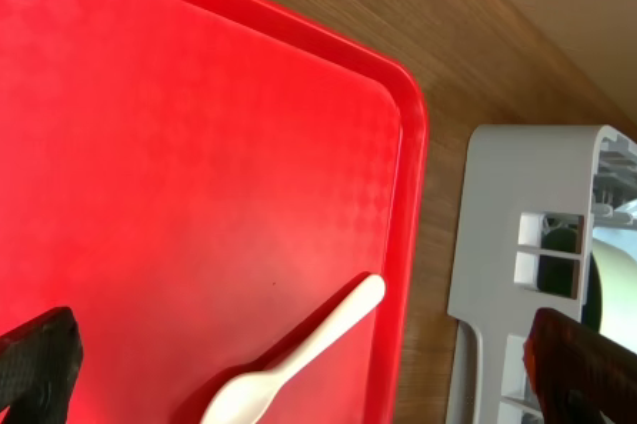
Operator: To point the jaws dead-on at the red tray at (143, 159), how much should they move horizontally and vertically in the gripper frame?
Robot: 81 mm left / 25 mm down
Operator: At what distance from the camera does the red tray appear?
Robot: 229 mm
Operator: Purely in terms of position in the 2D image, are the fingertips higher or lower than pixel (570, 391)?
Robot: higher
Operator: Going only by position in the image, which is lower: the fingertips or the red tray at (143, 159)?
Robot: the fingertips
